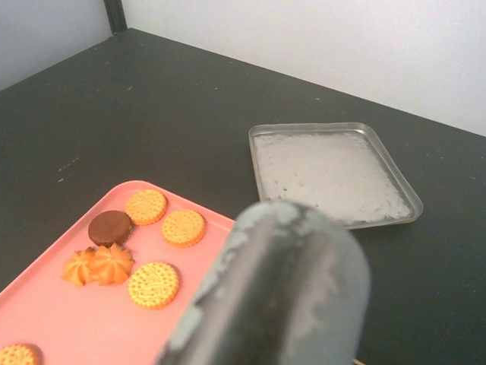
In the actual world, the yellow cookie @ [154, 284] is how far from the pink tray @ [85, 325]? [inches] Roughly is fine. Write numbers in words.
three inches

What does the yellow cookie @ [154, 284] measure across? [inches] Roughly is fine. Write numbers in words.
two inches

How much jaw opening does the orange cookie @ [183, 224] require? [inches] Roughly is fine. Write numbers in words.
two inches

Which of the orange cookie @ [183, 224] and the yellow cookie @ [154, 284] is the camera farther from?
the orange cookie

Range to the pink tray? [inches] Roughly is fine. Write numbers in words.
twelve inches

